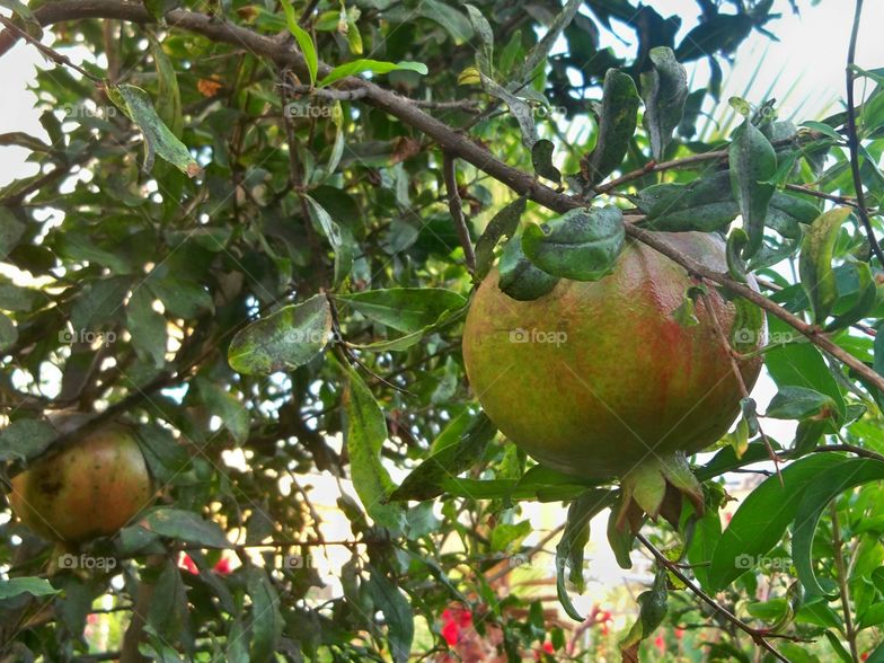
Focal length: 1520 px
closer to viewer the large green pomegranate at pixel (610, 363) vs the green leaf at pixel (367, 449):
large green pomegranate
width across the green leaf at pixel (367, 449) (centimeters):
1.5
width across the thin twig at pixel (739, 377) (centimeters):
0.2
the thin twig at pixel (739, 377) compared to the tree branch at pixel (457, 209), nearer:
thin twig
